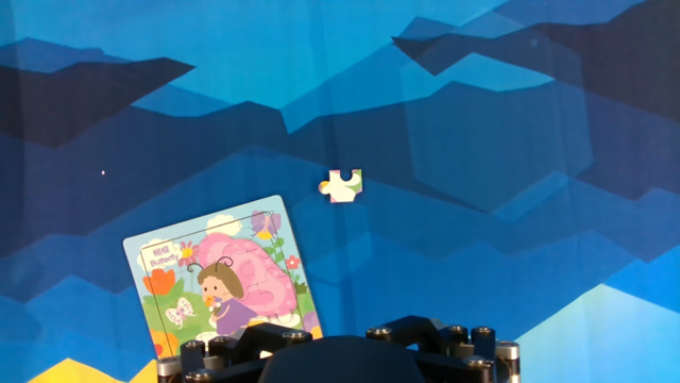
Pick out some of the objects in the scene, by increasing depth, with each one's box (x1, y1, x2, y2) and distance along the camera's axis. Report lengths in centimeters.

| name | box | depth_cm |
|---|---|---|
| butterfly puzzle board | [123, 196, 321, 357] | 44.3 |
| white puzzle piece | [319, 169, 362, 203] | 44.7 |

